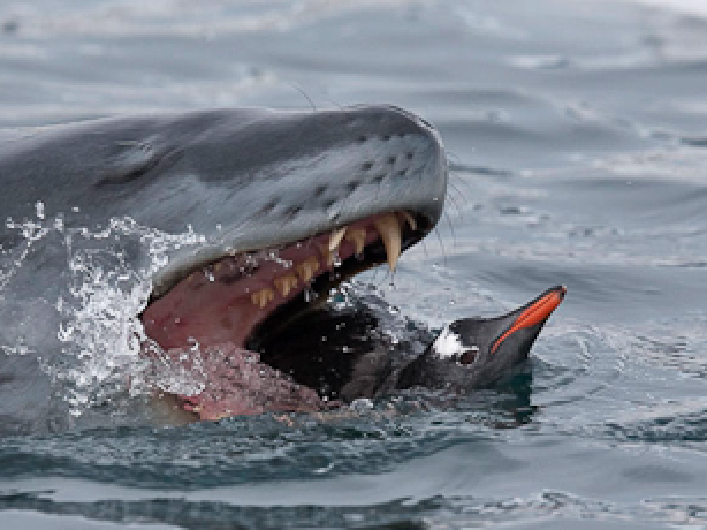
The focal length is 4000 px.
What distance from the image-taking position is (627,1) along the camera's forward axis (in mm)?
24604

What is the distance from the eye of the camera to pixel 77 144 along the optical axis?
34.9 ft

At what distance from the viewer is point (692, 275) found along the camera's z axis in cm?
1519

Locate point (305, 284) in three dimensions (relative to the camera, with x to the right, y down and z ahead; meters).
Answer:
(-0.13, 0.05, 10.36)

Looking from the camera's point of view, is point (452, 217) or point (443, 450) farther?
point (452, 217)

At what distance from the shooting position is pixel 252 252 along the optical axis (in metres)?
10.0

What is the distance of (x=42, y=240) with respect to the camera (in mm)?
10198

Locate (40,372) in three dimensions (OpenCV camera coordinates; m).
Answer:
(-0.79, 0.27, 10.02)

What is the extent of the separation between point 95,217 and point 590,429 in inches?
64.8

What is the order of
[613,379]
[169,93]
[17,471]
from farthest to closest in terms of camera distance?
1. [169,93]
2. [613,379]
3. [17,471]

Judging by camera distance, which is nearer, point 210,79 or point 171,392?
point 171,392

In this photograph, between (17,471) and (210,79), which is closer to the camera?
(17,471)

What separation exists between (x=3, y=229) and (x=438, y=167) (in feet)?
3.82

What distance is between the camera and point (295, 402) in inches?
426

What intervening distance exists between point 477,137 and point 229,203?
9.58 meters

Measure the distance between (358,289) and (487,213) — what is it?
4.83 metres

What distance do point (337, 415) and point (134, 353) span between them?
3.19 ft

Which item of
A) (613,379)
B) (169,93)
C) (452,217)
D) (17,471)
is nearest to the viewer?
(17,471)

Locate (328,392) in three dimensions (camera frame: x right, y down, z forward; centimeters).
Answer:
(-7, 36, 1126)

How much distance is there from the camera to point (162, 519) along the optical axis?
948 cm

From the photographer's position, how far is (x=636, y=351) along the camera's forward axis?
42.3 ft

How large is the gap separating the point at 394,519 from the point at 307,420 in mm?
997

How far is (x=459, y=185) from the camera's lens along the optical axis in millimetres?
18049
